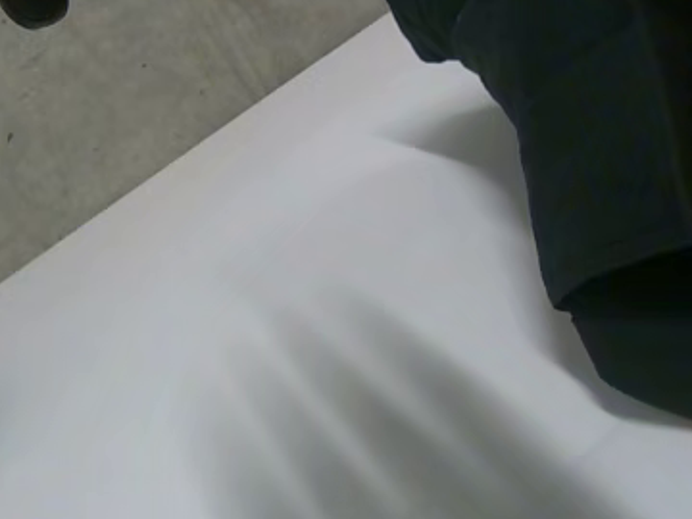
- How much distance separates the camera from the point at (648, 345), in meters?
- Approximately 0.208 meters.
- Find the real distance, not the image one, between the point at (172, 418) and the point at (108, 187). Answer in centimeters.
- Approximately 38.8 centimeters.
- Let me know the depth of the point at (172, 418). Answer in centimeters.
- Approximately 34.3 centimeters.
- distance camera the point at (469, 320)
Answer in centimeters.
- Approximately 29.5 centimeters.
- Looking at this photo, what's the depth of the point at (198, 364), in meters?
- Approximately 0.370 meters.
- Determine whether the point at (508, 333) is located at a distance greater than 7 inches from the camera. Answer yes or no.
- Yes.
